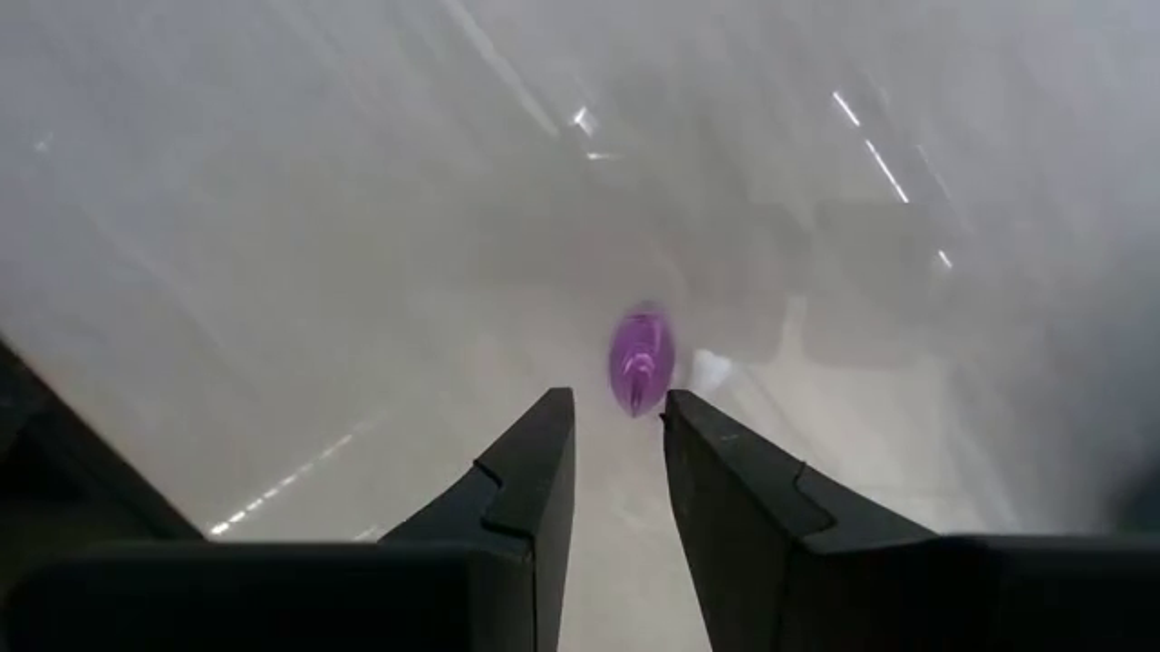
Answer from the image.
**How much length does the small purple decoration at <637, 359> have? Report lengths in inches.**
around 1.0 in

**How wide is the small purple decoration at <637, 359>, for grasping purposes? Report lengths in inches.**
around 0.6 in

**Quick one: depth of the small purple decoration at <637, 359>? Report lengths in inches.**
around 5.3 in

